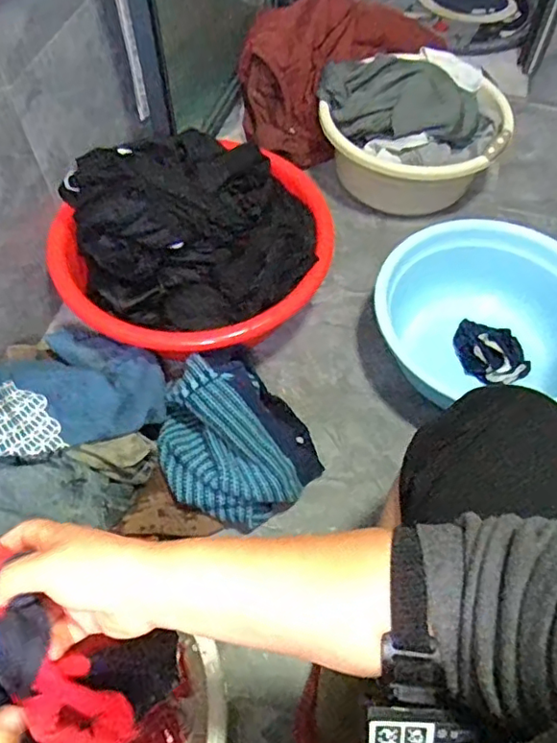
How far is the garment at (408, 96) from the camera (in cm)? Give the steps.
Edge pixels: (317, 97), (477, 101)
Physical size: about 31.8 cm
Size in the image = sqrt((477 - 317)^2 + (101 - 97)^2) = 160 px
Focal length: about 590 px
Depth = focal length * physical size / size in the image = 590 * 31.8 / 160 = 117.3 cm
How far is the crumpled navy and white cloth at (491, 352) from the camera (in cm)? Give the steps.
Edge pixels: (455, 352), (523, 352)
Physical size: about 12.0 cm
Size in the image = 523 - 455 = 68 px
Depth = focal length * physical size / size in the image = 590 * 12.0 / 68 = 104.1 cm
